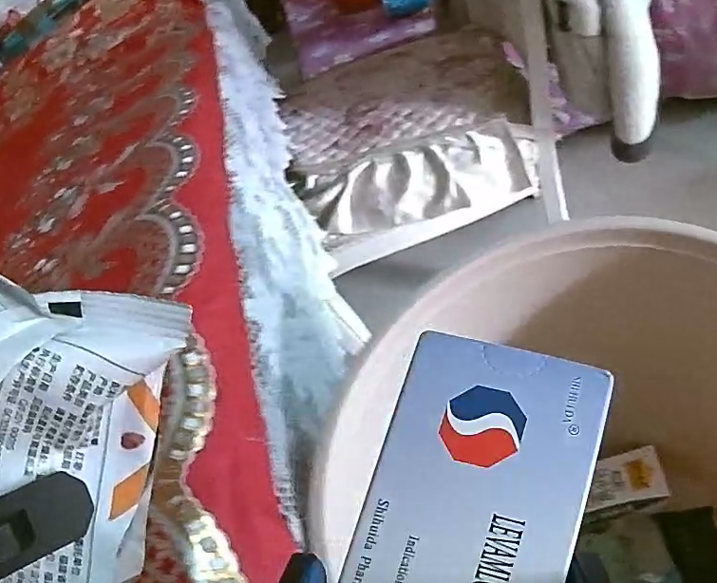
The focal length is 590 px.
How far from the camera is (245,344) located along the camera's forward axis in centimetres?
30.3

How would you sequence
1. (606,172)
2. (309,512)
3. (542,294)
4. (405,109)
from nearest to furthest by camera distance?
(309,512), (542,294), (405,109), (606,172)

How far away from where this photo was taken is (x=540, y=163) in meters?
0.792

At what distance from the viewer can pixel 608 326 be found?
325mm

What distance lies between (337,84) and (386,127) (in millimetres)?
208

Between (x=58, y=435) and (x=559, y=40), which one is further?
(x=559, y=40)

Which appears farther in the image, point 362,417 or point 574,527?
point 362,417

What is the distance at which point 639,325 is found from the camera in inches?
12.39

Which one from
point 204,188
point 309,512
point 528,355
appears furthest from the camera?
point 204,188

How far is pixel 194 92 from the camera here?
494mm

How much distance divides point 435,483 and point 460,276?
0.628 ft

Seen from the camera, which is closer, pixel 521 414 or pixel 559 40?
pixel 521 414

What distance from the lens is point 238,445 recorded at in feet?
0.820

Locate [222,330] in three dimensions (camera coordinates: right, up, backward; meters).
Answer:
(-0.070, -0.019, -0.298)

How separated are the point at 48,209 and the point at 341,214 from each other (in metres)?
0.413

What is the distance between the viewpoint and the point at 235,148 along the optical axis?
471 mm

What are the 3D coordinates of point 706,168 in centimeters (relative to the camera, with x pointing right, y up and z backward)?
(78.7, 32.8, -118.1)

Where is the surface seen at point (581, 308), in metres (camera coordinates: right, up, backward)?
(0.127, -0.007, -0.320)

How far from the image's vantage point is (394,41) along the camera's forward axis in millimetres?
1121

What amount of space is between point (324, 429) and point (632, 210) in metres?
1.116

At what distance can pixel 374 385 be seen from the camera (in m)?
0.284

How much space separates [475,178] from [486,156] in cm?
3.5

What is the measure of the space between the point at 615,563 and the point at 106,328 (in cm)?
38.4
